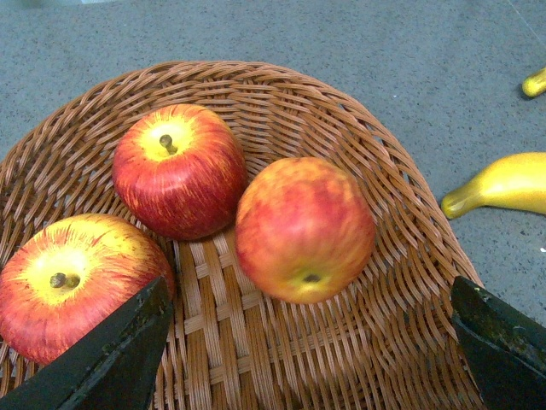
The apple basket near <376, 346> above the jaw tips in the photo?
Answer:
No
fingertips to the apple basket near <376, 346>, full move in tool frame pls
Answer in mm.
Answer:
Right 46 mm / down 83 mm / forward 42 mm
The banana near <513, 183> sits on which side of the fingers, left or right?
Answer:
Right
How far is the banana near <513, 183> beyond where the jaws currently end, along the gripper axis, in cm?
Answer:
12.0 cm
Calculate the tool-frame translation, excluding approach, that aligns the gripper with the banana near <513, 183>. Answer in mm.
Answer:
Right 147 mm / down 25 mm
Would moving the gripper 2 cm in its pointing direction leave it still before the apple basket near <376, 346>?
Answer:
Yes
